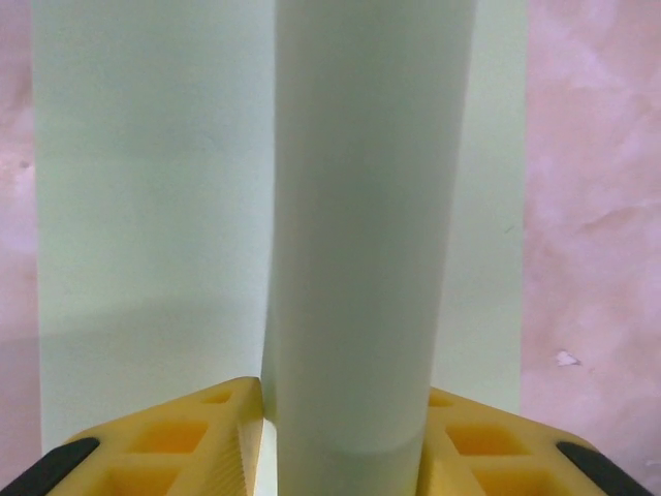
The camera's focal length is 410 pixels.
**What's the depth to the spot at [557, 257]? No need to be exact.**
12 cm

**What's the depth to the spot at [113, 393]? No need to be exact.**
9 cm

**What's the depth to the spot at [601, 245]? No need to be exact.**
12 cm

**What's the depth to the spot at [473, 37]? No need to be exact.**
10 cm

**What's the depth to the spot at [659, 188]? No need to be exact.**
13 cm

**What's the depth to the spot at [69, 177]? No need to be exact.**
8 cm

